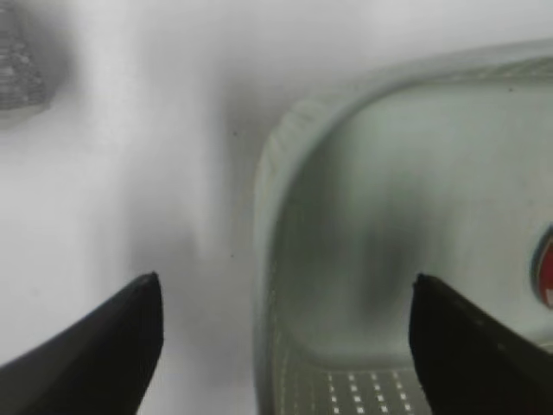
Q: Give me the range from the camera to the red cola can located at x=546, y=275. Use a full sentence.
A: From the viewpoint of this photo, the red cola can located at x=546, y=275 is 7.6 inches away.
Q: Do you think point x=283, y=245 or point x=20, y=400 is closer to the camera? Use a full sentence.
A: In this photo, of point x=283, y=245 and point x=20, y=400, the one closer to the camera is point x=20, y=400.
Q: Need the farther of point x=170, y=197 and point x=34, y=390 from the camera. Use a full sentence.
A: Of point x=170, y=197 and point x=34, y=390, the more distant from the viewpoint is point x=170, y=197.
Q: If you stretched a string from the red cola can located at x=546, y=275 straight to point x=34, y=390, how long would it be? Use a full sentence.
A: The distance of the red cola can located at x=546, y=275 from point x=34, y=390 is about 8.0 inches.
